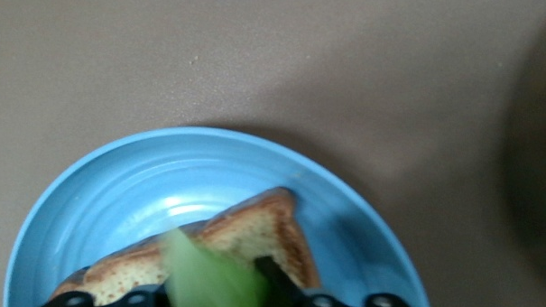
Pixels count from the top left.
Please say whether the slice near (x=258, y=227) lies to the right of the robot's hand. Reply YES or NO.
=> YES.
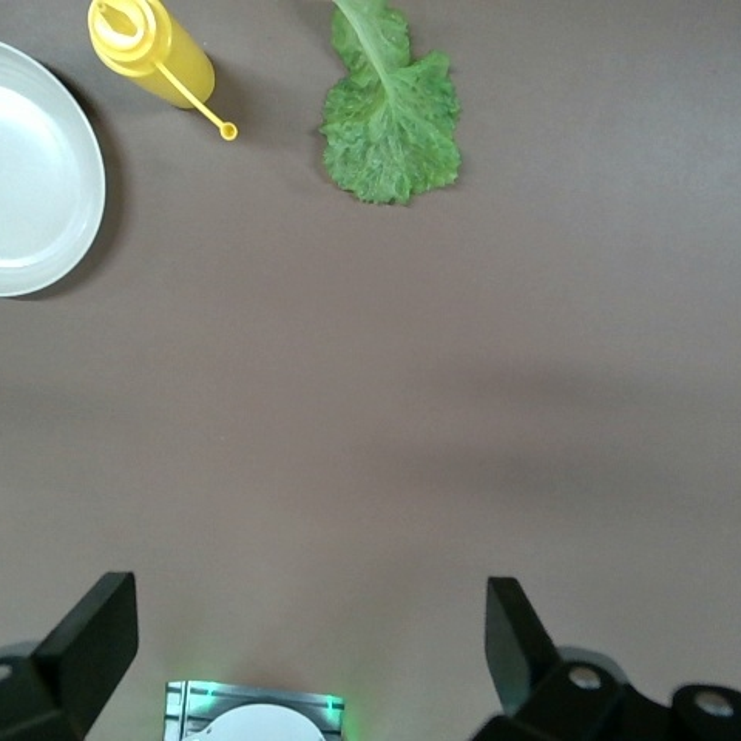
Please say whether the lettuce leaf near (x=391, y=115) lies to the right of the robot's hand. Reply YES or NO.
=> YES.
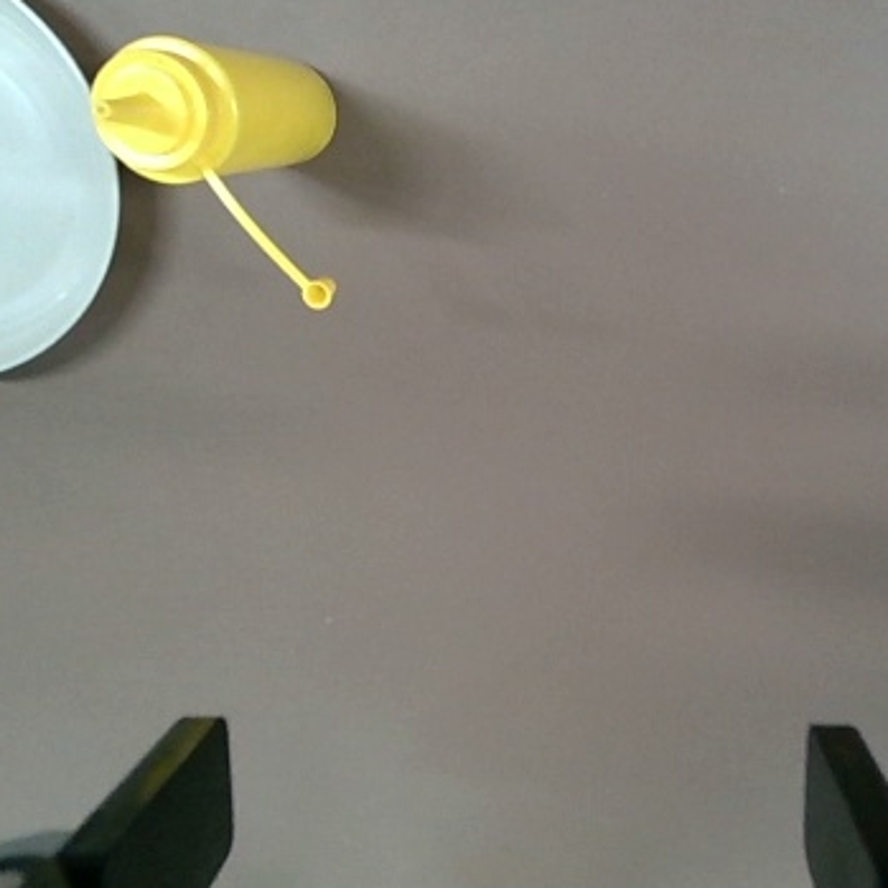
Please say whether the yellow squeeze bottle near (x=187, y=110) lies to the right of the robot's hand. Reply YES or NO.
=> NO.
